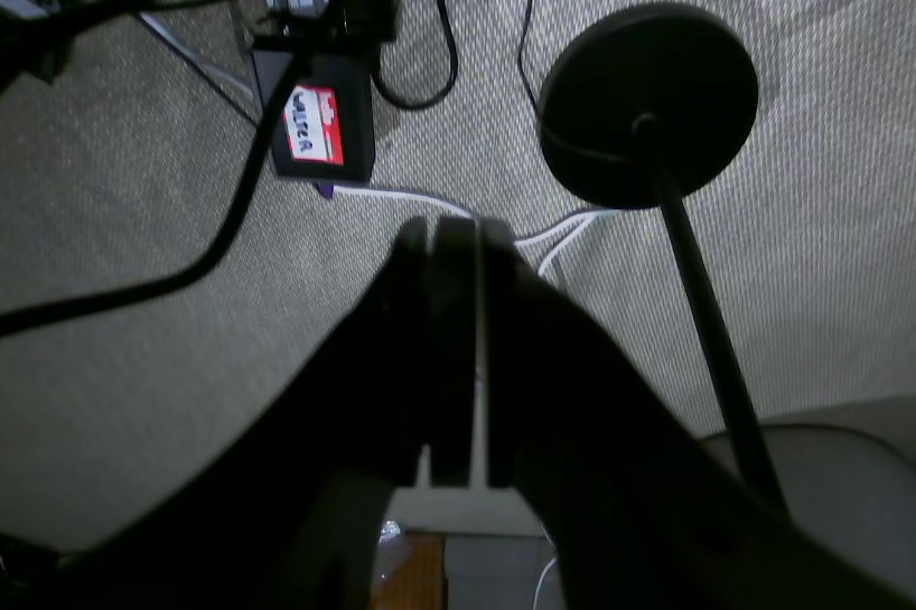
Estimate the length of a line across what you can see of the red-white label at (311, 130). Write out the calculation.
Actual size: about 6.5 cm
Edge pixels: (306, 86), (316, 163)
Size in pixels = sqrt((316 - 306)^2 + (163 - 86)^2) = 78 px
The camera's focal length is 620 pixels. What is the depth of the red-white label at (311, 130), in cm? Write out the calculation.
Depth = focal length * actual size / size in pixels = 620 * 6.5 / 78 = 51.7 cm
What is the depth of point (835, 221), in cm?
66.3
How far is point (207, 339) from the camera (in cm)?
80.8
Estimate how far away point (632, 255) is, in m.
0.70
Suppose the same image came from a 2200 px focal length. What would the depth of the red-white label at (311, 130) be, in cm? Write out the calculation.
Depth = focal length * actual size / size in pixels = 2200 * 6.5 / 78 = 183.3 cm
